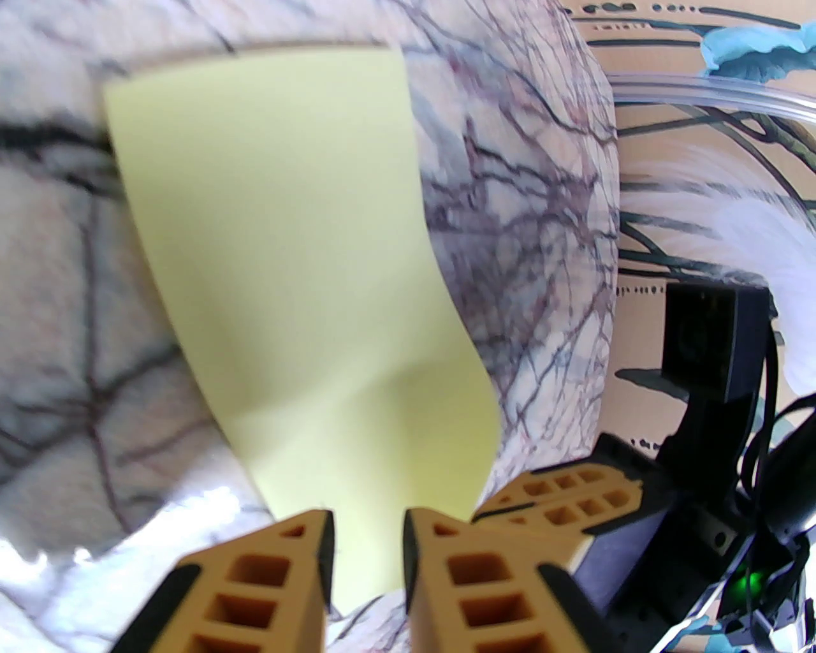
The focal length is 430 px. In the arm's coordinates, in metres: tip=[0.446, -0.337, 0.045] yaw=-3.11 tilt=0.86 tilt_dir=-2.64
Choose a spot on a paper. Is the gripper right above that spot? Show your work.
Paper: pixel (270, 171)
Spot straight below the gripper: (266, 466)
Offset right in the image ≈ 0.003 m
Offset up in the image ≈ 0.080 m
Image right, in the arm's axes = (cos(yaw), sin(yaw)) = (cos(-3.11), sin(-3.11)) = (-1.000, -0.032)
Image up, in the arm's axes = (-sin(yaw), cos(yaw)) = (0.032, -1.000)
Move = offset right × image right + offset up × image up = 0.003 × (-1.000, -0.032) + 0.080 × (0.032, -1.000) = (0.000, -0.080) m
Goal = tip + move = (0.446, -0.337) + (0.000, -0.080) = (0.446, -0.417) m
Length of the move = √(0.000² + (-0.080)²) = 0.080 m
Lined up (within 0.02 m)? 0.080 ≥ 0.02, so no
